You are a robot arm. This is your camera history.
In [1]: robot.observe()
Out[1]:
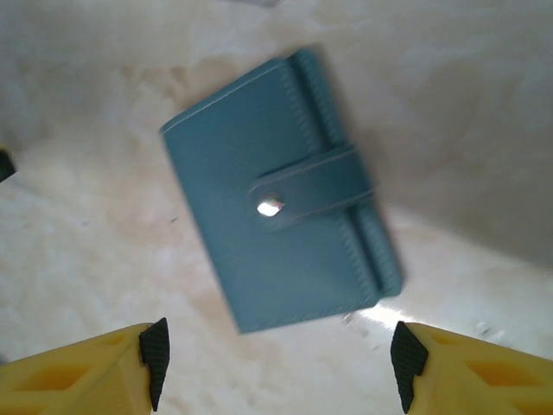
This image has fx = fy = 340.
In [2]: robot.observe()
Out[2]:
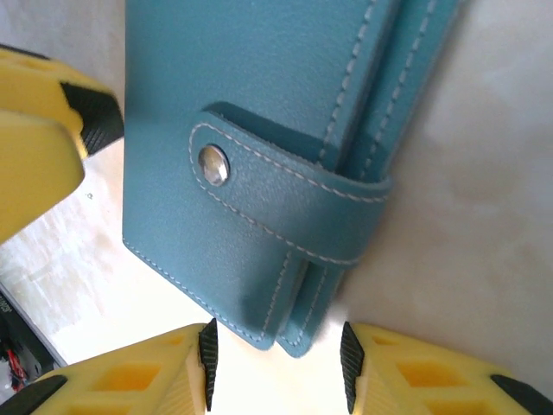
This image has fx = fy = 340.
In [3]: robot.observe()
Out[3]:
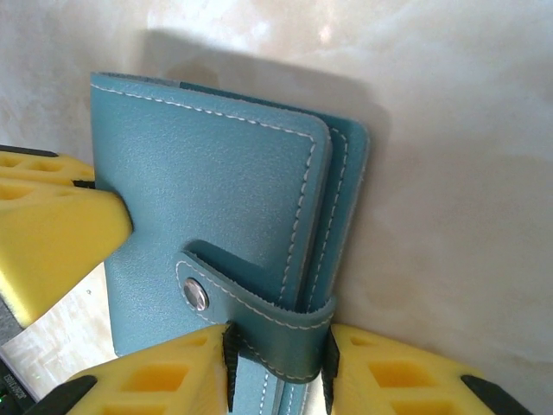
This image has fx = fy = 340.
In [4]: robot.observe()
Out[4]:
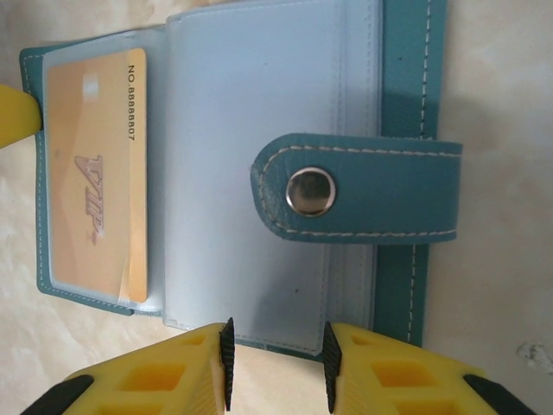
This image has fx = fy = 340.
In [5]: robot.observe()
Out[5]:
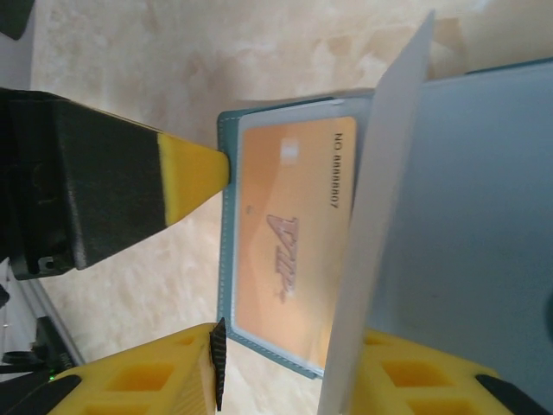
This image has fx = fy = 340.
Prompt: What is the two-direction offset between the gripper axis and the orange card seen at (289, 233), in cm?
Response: Go 0.4 centimetres to the right and 1.0 centimetres up.

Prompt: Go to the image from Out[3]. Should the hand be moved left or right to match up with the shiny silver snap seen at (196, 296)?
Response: Looks like left.

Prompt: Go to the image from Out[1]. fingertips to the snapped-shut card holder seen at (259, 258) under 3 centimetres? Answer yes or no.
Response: No

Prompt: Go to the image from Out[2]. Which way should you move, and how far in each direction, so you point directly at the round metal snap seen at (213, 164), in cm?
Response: Shift 1.5 centimetres to the left and 4.7 centimetres up.

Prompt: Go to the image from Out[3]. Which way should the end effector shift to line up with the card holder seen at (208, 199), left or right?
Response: That's left.

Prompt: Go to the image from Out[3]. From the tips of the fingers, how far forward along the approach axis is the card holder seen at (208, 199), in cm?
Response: I'd say 1.0 centimetres.

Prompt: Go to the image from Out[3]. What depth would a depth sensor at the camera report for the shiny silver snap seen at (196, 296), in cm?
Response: Depth: 9.4 centimetres.

